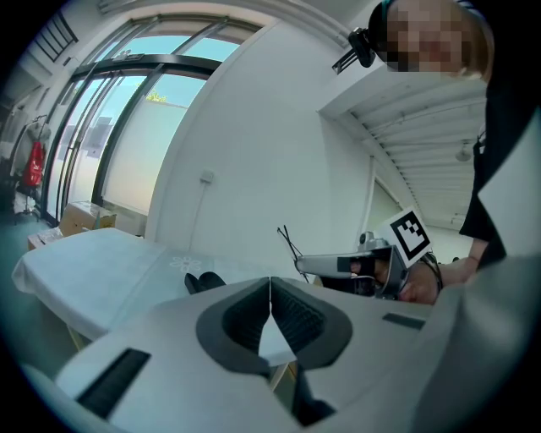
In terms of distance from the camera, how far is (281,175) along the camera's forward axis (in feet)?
3.589

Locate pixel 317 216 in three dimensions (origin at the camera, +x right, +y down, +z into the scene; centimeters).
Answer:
(48.2, -0.1, 126.4)

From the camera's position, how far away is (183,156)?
81.6 cm

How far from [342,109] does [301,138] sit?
59.5cm

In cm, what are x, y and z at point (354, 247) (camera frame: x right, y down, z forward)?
(115.5, 43.0, 154.4)

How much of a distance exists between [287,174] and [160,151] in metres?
1.319

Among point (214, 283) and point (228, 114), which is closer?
point (214, 283)

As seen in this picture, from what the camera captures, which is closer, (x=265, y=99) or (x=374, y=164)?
(x=265, y=99)

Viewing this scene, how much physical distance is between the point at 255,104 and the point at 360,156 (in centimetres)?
149.2

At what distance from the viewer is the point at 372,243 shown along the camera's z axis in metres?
0.154

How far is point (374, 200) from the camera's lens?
6.054 feet

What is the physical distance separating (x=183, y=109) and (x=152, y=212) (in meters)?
1.168

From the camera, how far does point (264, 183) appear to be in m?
1.050

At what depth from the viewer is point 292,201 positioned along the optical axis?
1.151 m

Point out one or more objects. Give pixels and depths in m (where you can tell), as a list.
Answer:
- glasses [291, 246]
- case [204, 281]: 0.439 m

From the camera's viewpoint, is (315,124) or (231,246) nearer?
(231,246)

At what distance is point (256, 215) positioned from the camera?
1.054 meters

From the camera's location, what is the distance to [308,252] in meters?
1.267
